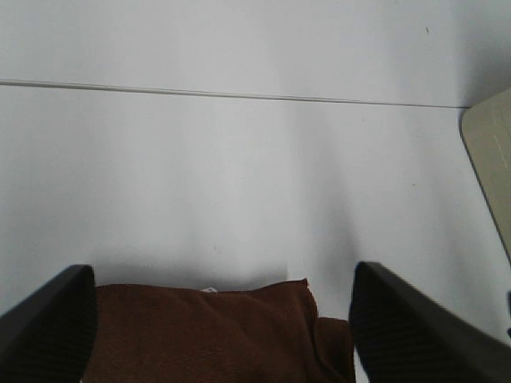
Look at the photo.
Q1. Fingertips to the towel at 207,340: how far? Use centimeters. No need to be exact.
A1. About 16 cm.

